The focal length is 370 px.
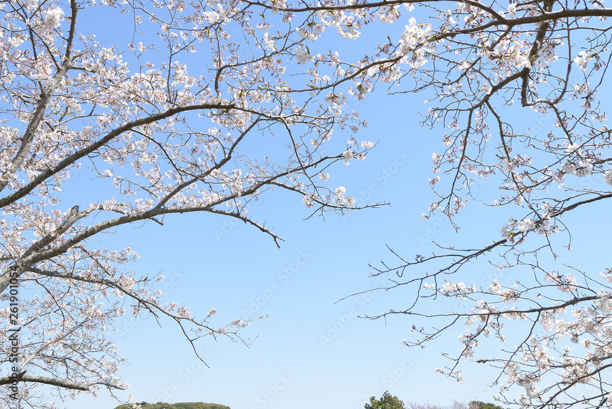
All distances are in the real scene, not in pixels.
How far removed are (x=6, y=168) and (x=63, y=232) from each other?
52.0 inches

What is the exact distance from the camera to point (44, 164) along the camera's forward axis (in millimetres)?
5195

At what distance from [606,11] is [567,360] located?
3.42 m

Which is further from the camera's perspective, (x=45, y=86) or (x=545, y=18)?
(x=45, y=86)

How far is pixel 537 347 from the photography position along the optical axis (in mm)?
4102

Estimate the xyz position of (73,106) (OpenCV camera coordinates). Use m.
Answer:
(-3.37, -1.42, 5.42)

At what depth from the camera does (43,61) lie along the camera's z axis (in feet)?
16.9

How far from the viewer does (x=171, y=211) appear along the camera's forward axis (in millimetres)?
5043

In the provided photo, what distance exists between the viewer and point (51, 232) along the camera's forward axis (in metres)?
5.01

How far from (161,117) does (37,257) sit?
8.25 feet

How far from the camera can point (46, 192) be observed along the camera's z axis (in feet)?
20.6

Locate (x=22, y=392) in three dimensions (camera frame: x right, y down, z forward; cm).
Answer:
(-454, 300, 598)

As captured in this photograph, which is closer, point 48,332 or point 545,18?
point 545,18

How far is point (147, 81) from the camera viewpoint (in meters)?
5.22

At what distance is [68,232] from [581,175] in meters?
6.40

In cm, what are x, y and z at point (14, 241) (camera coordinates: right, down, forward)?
(-475, 61, 610)

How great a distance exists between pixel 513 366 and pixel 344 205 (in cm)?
277

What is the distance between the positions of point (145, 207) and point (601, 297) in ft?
20.5

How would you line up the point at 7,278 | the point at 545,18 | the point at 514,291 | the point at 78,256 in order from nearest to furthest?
1. the point at 545,18
2. the point at 514,291
3. the point at 7,278
4. the point at 78,256

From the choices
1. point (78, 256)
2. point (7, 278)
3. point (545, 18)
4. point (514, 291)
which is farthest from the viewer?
point (78, 256)

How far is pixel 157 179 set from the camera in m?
6.47

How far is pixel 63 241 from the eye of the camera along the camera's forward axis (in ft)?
16.4
